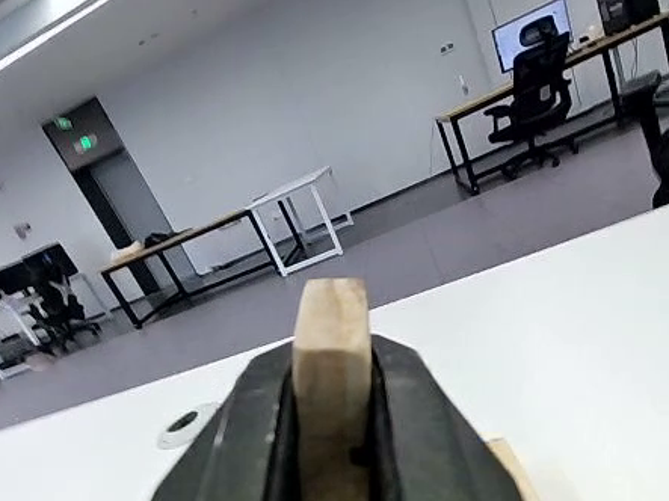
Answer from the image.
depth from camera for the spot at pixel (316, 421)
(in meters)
0.07 m
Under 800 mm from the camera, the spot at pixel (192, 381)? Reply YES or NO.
YES
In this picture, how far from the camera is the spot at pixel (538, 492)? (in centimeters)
19 cm
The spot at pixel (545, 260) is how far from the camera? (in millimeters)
407 mm
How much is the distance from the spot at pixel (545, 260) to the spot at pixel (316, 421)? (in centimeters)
39 cm
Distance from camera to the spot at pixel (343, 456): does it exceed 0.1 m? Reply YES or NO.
NO
